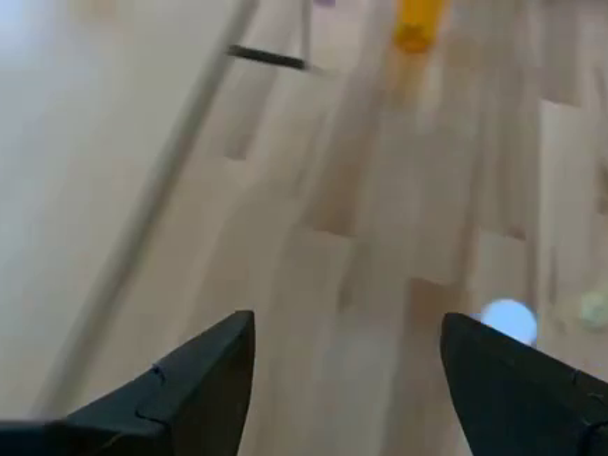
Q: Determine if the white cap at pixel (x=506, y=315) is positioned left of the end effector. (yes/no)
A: No.
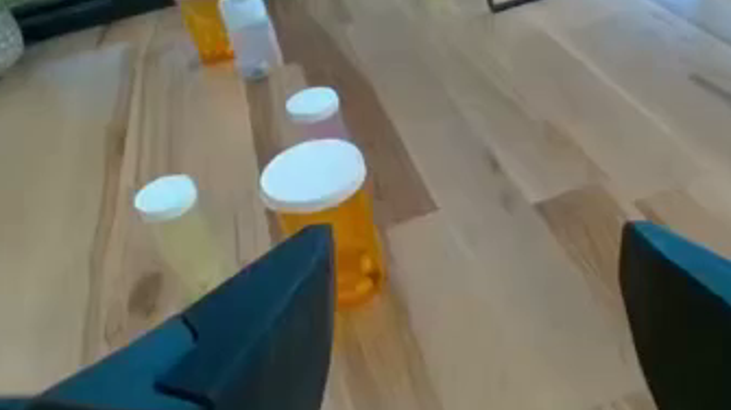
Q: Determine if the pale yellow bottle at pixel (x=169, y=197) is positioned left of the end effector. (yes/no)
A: Yes.
